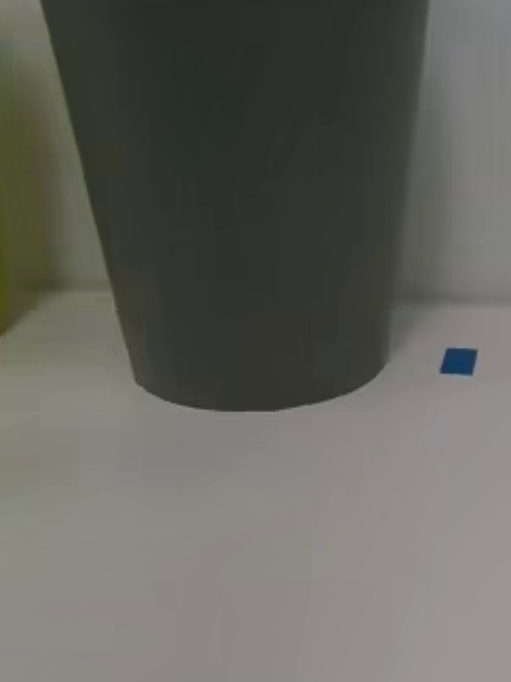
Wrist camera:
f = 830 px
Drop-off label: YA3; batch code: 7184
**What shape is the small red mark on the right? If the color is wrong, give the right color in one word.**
Blue

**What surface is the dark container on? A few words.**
A plain, pale flat surface

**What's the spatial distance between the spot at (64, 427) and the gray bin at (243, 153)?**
17.2 cm

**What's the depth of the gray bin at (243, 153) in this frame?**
38.6 cm

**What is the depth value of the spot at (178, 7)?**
35.8 cm

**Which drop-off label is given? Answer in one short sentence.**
The drop-off label is YA3.

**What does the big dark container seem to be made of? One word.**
Plastic

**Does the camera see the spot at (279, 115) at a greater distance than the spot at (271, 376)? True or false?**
false

